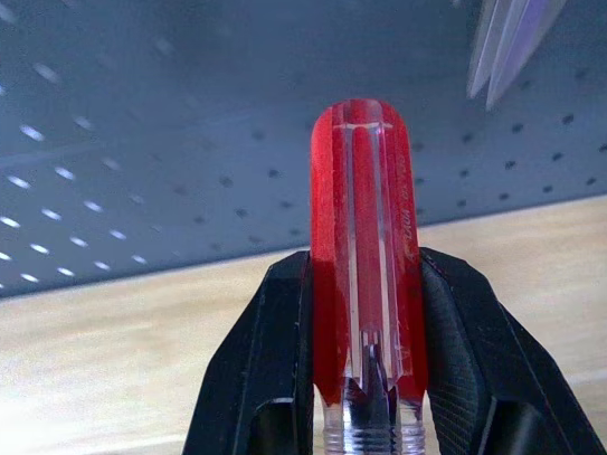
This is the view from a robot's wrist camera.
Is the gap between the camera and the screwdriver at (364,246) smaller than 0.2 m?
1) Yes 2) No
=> 1
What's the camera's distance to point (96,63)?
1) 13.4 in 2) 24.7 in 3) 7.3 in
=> 3
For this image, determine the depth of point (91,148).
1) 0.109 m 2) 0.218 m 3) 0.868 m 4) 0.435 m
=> 2
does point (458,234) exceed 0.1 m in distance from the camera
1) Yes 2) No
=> 1
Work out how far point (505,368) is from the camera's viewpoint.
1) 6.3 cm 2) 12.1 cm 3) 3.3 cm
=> 1
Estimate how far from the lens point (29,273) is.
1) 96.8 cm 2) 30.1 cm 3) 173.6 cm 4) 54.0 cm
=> 2
